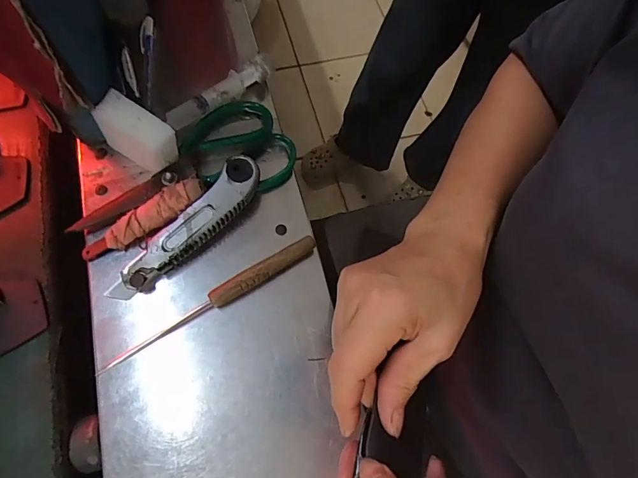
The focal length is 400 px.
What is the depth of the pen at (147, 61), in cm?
42.3
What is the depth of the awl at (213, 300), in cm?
33.1
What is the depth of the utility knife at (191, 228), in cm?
34.8
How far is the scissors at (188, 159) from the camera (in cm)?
37.5
